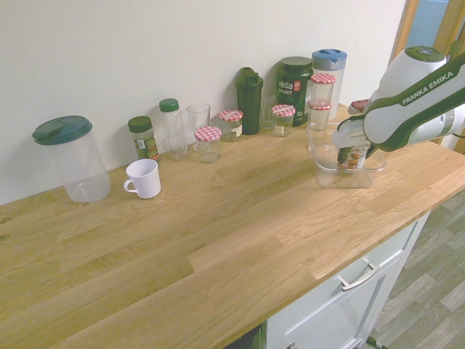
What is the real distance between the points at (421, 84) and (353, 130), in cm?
22.8
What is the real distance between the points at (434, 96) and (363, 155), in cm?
40.6
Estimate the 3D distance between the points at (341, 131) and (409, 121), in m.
0.215
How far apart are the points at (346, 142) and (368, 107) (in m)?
0.092
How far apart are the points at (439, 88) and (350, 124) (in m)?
0.248
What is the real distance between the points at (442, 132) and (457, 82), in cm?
15.5
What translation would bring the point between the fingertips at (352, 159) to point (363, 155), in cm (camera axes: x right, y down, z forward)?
3.2, -1.0, -0.4
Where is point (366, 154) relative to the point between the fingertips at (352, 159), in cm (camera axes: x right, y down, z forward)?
3.3, -1.3, -1.8
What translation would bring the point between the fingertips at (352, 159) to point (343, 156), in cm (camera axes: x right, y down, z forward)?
-4.1, -0.6, -4.2
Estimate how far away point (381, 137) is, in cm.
50.9
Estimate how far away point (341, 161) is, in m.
0.792
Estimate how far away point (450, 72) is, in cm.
39.3
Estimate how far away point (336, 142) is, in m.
0.693
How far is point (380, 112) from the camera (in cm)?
50.3
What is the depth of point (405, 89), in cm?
55.1
